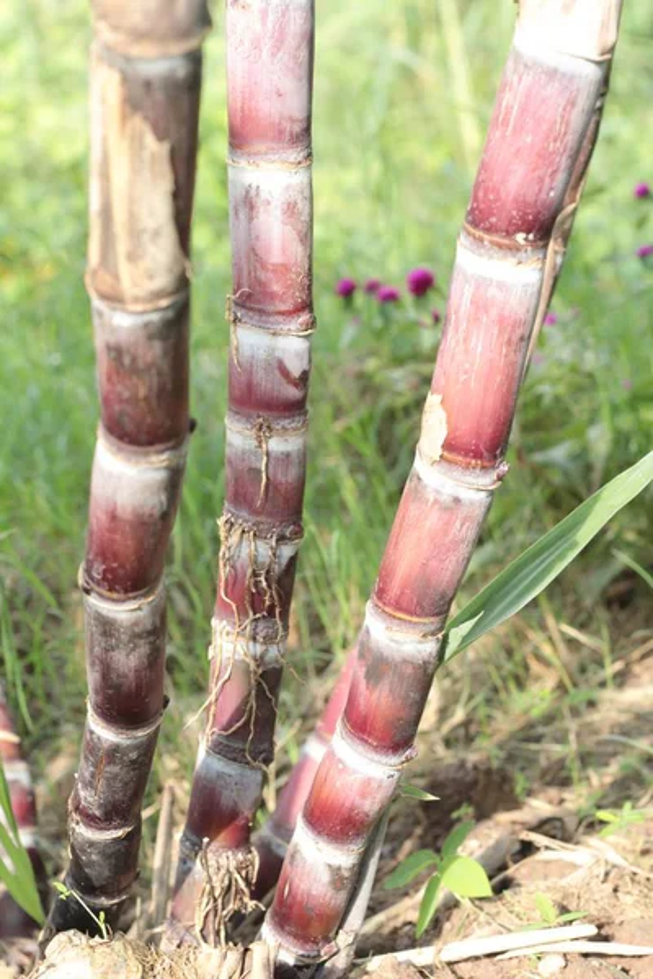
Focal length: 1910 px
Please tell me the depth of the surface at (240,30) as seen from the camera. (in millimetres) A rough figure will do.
743 mm.

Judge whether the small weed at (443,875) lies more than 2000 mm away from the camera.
No.

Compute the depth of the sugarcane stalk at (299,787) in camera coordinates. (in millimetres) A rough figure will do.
894 mm.

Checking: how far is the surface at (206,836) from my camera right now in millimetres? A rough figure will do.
871 mm.

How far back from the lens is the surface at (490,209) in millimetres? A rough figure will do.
691 mm.

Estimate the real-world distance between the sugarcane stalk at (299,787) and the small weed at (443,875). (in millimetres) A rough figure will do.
80 mm.

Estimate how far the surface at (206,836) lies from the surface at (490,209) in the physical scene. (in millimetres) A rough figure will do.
336 mm.

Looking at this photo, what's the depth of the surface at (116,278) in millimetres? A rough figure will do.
659 mm.

